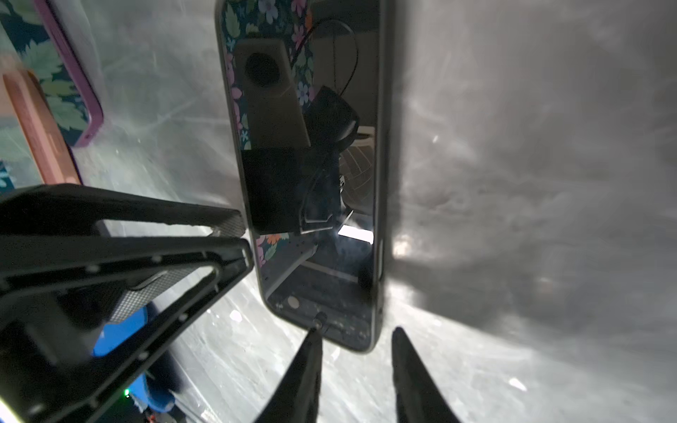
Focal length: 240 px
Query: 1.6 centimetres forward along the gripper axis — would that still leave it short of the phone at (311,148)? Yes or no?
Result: yes
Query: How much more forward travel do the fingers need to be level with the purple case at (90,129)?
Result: approximately 12.9 centimetres
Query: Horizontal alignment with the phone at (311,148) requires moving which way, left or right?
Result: left
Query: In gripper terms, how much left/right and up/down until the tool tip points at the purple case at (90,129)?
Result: 20.2 centimetres left, 5.3 centimetres up
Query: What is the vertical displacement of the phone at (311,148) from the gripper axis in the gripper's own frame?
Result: 6.3 centimetres up
